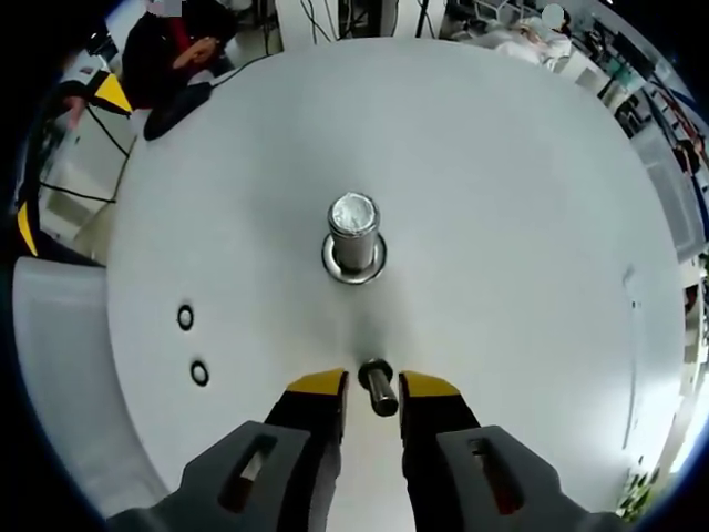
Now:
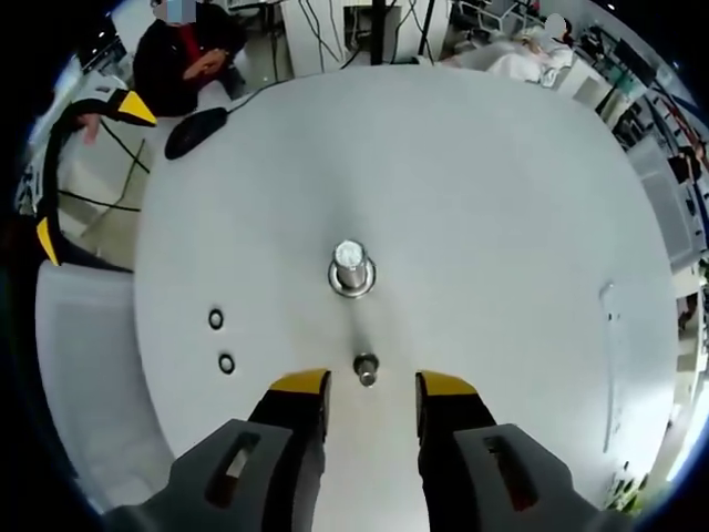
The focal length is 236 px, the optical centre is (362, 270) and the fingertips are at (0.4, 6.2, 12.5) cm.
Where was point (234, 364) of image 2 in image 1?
[207, 375]
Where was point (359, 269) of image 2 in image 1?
[365, 243]
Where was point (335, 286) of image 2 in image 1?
[332, 271]
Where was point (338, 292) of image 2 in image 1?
[337, 278]
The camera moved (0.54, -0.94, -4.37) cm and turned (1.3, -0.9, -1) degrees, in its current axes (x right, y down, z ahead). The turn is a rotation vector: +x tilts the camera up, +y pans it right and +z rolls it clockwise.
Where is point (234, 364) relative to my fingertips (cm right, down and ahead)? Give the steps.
Match in image 1: (207, 375)
Lens distortion: too large to triangulate
Estimated depth ≈ 17.0 cm
Right of the camera ≈ -11.1 cm
Down from the camera ≈ 8.1 cm
From the fingertips = (right, down, depth) - fingertips = (-11.1, 8.1, 17.0) - (0.4, 6.2, 12.5) = (-11.5, 1.9, 4.5) cm
Would closing now pinch that exact spot? no
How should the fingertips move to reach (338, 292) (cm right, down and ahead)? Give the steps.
Match in image 1: (337, 278)
Lens distortion: small
Corrected for the turn = (337, 278) rotated by (-1.3, 0.9, 1) degrees = (341, 283)
Shift in y = 283 - 292 = -9 px, too small to triangulate
Estimated depth ≈ 17.1 cm
Right of the camera = (x - centre x) · depth / focal length = (338 - 362) · 17.1 / 236 = -1.7 cm
Down from the camera = (y - centre y) · depth / focal length = (292 - 270) · 17.1 / 236 = 1.6 cm
From the fingertips = (right, down, depth) - fingertips = (-1.7, 1.6, 17.1) - (0.4, 6.2, 12.5) = (-2.1, -4.6, 4.6) cm
Would closing now pinch that exact spot? no
